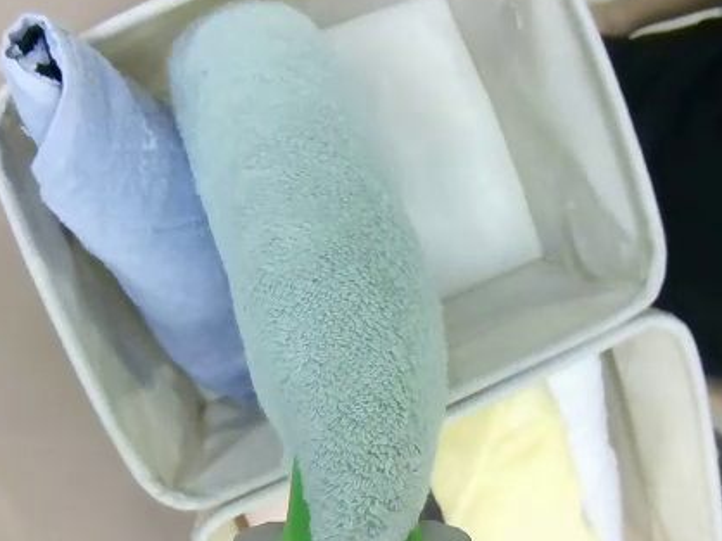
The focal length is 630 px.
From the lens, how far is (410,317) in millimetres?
132

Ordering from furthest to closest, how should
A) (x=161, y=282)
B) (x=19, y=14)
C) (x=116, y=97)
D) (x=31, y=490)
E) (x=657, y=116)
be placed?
1. (x=657, y=116)
2. (x=31, y=490)
3. (x=19, y=14)
4. (x=161, y=282)
5. (x=116, y=97)

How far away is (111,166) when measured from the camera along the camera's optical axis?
0.234 metres

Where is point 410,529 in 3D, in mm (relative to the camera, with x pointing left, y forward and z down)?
(-9, 108, 47)

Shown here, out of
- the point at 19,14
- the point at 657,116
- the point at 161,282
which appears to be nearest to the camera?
the point at 161,282

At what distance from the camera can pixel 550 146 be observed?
13.85 inches

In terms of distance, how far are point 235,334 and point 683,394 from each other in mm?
253

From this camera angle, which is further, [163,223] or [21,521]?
[21,521]

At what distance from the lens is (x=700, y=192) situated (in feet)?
1.387

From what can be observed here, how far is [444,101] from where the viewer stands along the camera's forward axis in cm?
40.2

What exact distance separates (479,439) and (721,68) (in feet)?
1.093

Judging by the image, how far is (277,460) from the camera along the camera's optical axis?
284 millimetres

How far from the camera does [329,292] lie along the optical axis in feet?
0.432

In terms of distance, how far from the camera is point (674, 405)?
12.93 inches

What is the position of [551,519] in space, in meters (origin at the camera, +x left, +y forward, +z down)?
(-0.103, 0.308, 0.131)

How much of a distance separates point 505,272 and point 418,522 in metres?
0.324

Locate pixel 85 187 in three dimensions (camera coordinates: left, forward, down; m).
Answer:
(0.110, 0.235, -0.035)

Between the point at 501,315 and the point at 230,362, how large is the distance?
0.518 feet

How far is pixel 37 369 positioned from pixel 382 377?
351mm

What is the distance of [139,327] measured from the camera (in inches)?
13.72

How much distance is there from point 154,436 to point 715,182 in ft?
1.333

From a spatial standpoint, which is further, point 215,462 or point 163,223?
point 215,462

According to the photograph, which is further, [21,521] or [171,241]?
[21,521]
